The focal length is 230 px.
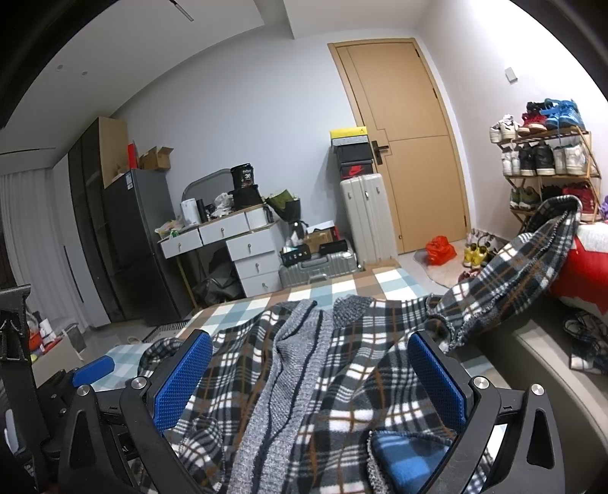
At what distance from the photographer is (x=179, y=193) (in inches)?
71.58

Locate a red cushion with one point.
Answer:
(578, 274)

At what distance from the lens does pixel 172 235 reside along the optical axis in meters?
1.443

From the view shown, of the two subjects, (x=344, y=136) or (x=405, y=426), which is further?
(x=344, y=136)

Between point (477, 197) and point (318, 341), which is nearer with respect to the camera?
point (318, 341)

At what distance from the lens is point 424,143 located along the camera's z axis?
1.586m

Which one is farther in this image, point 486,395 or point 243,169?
point 243,169

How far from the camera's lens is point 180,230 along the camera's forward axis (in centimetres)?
145.3

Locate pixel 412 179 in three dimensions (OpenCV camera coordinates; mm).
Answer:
(813, -678, 1692)

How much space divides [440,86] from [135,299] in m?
3.284

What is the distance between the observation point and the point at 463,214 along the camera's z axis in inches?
68.09

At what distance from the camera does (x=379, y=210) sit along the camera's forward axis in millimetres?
1347

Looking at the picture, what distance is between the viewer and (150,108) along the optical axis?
156.0 centimetres

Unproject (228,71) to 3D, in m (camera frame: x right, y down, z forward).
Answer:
(-0.755, -1.727, 1.473)

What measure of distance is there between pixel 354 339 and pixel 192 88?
7.934ft

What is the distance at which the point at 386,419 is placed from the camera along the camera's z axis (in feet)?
0.635

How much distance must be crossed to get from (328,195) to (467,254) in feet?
3.655

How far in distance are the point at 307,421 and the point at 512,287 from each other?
0.268 m
